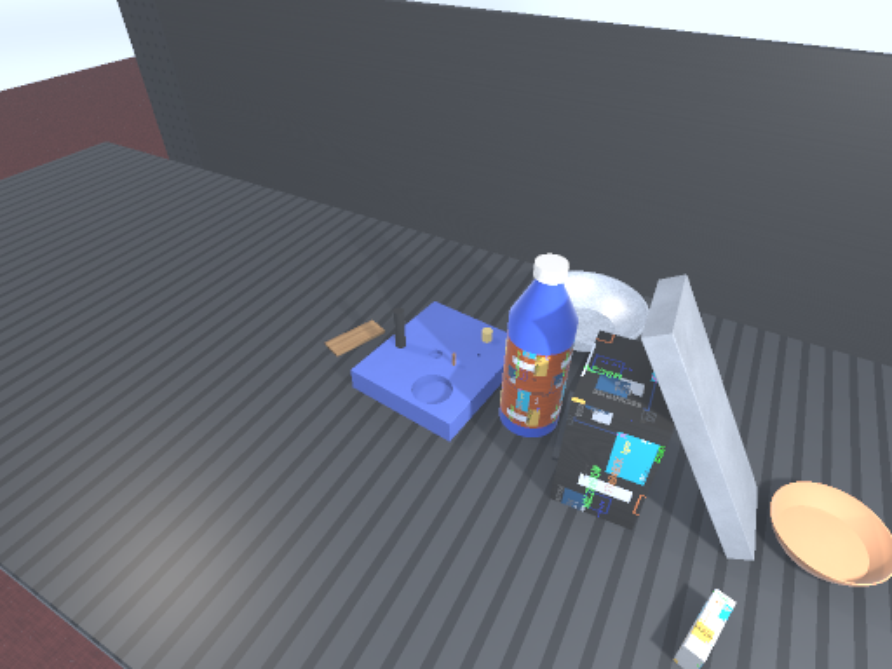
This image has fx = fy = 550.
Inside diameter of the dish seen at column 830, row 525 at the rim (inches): 4
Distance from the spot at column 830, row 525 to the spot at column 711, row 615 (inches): 7
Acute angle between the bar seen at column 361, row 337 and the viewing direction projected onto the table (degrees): 50
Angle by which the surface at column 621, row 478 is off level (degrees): 90
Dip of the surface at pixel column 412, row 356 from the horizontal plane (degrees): 1
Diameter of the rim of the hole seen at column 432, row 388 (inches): 2
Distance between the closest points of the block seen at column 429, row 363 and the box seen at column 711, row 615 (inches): 11
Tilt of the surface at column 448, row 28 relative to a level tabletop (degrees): 90
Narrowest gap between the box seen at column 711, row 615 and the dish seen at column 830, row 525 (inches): 3
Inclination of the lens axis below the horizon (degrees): 40
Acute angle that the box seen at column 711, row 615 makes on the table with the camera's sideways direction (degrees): 47
